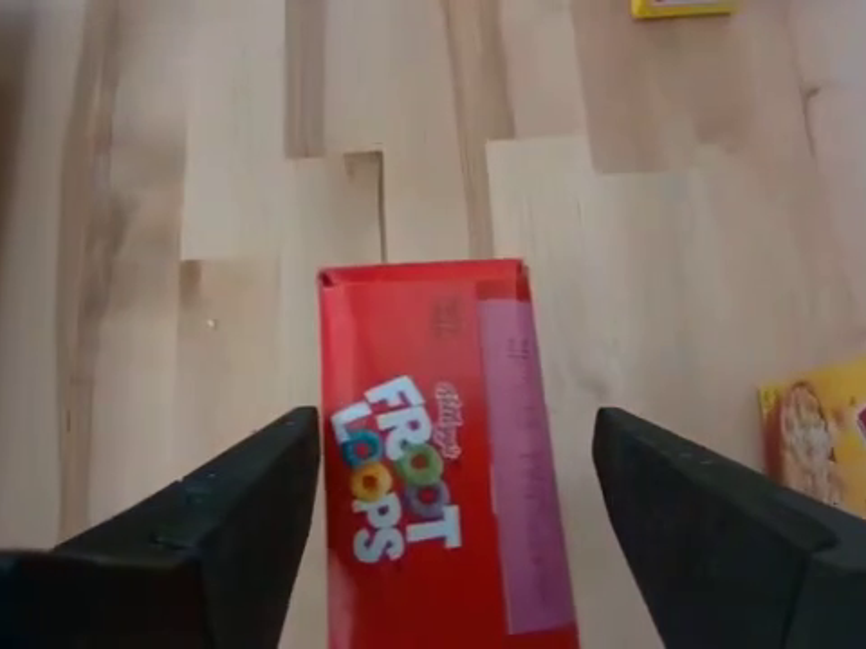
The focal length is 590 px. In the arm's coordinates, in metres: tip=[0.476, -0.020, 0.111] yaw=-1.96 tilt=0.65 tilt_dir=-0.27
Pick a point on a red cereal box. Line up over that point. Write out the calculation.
Red cereal box: pixel (446, 539)
Where the gripper would land: (459, 432)
Offset right in the picture ≈ -0.003 m
Offset up in the picture ≈ -0.020 m
Picture right, in the arm's axes = (cos(yaw), sin(yaw)) = (cos(-1.96), sin(-1.96)) = (-0.379, -0.925)
Picture up, in the arm's axes = (-sin(yaw), cos(yaw)) = (0.925, -0.379)
Move = offset right × picture right + offset up × picture up = -0.003 × (-0.379, -0.925) + (-0.020) × (0.925, -0.379) = (-0.017, 0.010) m
New position = tip + move = (0.476, -0.020) + (-0.017, 0.010) = (0.459, -0.010) m
Distance to move = √((-0.017)² + 0.010²) = 0.01972 m
Lined up already (within 0.02 m)? 0.01972 < 0.02, so yes
